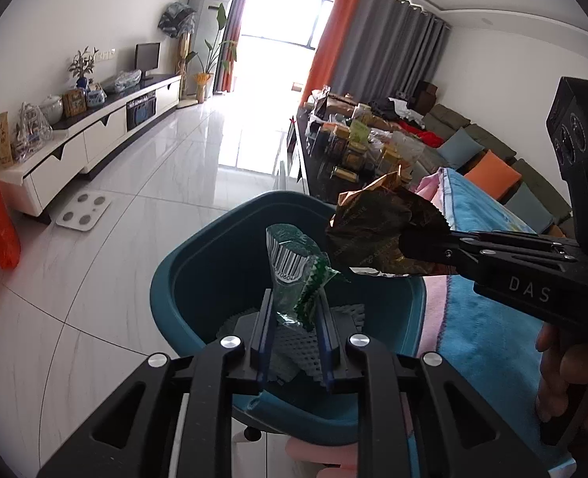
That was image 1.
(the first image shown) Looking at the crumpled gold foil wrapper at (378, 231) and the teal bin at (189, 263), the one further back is the teal bin.
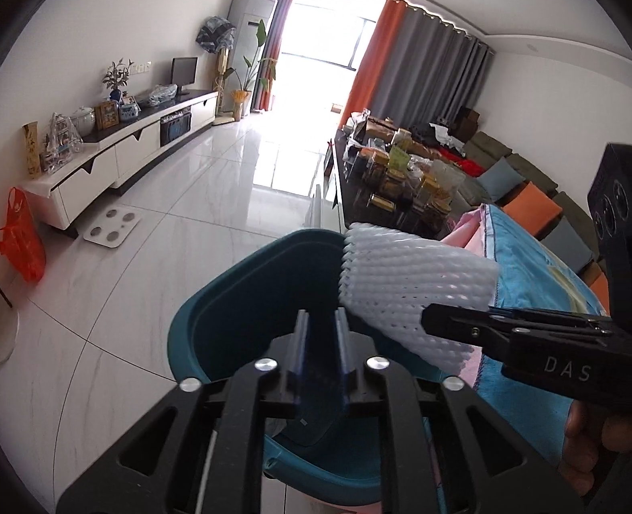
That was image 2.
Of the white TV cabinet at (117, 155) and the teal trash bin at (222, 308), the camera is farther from the white TV cabinet.
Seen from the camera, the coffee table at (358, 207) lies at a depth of 88.0 cm.
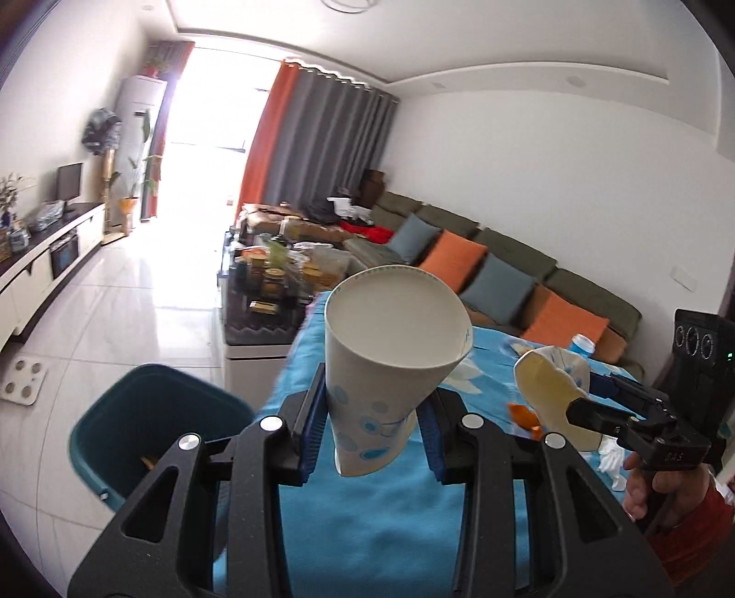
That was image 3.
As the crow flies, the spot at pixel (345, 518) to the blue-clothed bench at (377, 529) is 2.4 cm.
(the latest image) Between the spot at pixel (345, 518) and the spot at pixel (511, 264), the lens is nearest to the spot at pixel (345, 518).
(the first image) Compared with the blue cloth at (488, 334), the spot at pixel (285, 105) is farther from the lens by 311.5 cm.
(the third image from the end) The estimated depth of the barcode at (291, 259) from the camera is 12.4 cm.
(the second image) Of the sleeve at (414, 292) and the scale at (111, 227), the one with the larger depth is the scale.
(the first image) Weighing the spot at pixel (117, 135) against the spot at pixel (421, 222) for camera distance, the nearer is the spot at pixel (421, 222).
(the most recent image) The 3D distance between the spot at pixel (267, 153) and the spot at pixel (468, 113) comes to 253.9 cm.
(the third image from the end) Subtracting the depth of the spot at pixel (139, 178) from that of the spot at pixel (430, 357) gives -118.5 cm.
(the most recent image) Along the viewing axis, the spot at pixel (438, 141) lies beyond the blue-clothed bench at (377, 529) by 282.2 cm.
